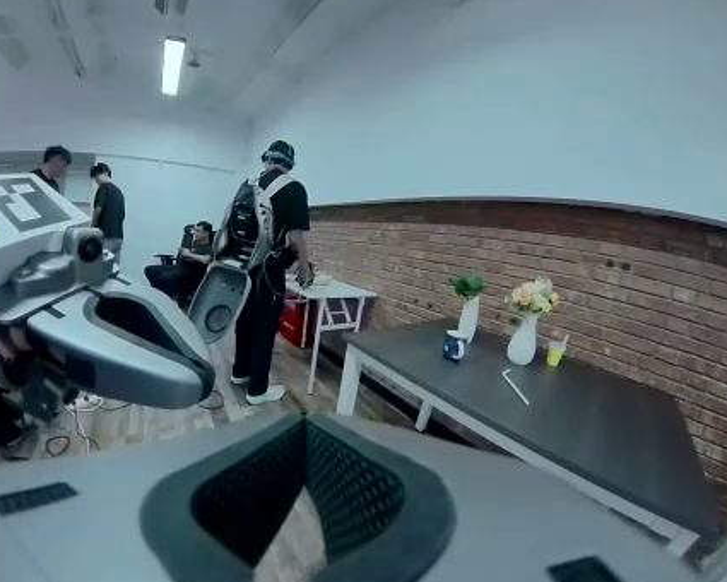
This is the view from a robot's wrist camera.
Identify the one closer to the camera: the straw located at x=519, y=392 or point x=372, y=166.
Looks like the straw located at x=519, y=392.

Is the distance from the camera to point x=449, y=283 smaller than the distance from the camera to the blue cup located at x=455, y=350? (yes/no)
no

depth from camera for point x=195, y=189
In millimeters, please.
Roughly 3385 millimeters.

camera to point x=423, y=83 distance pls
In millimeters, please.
Close to 1436 millimeters.

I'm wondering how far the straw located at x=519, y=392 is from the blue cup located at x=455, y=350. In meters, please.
0.247 meters

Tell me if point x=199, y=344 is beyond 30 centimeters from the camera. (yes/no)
no

